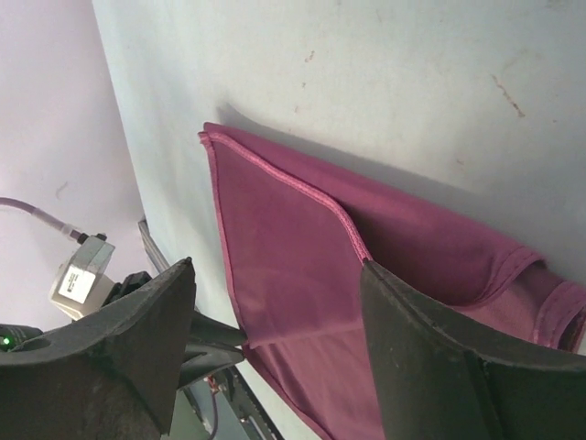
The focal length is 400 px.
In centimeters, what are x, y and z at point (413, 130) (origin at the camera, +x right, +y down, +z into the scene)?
(4.5, -3.4, 15.0)

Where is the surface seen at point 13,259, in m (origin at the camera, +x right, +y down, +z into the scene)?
(-0.507, 0.072, 0.693)

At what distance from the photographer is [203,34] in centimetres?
26.7

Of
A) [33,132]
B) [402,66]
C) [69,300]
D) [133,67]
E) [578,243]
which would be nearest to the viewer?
[578,243]

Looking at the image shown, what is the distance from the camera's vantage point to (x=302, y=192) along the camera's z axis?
20.9 centimetres

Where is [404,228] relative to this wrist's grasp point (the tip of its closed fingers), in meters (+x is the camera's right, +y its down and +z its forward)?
(0.049, -0.014, 0.006)

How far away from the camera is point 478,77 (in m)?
0.12

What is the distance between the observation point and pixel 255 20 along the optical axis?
212 mm

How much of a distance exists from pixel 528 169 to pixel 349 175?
0.254 feet

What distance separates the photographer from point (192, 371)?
0.36m

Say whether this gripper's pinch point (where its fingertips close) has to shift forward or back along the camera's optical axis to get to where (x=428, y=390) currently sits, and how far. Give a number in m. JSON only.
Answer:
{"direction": "back", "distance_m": 0.068}

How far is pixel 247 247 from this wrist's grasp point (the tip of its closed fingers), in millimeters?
161

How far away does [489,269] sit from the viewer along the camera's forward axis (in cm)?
12.7

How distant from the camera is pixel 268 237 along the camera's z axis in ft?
0.90

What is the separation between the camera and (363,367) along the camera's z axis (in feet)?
0.78

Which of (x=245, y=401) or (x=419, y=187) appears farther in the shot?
(x=245, y=401)

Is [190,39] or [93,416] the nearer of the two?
[93,416]

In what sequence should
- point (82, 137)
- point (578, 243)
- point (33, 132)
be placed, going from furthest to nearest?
point (82, 137) > point (33, 132) > point (578, 243)

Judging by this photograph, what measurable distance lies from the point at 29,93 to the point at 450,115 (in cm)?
65.7

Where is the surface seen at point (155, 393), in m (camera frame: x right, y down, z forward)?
(-0.035, 0.044, 0.099)

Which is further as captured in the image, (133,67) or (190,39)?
(133,67)

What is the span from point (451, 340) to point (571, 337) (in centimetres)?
6.7

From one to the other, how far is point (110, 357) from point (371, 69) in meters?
0.14

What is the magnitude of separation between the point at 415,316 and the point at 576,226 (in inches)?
2.40

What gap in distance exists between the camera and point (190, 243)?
496 millimetres

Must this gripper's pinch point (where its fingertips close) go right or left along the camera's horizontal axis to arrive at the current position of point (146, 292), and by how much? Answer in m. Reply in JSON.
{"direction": "left", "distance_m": 0.033}

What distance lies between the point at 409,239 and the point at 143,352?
0.10m
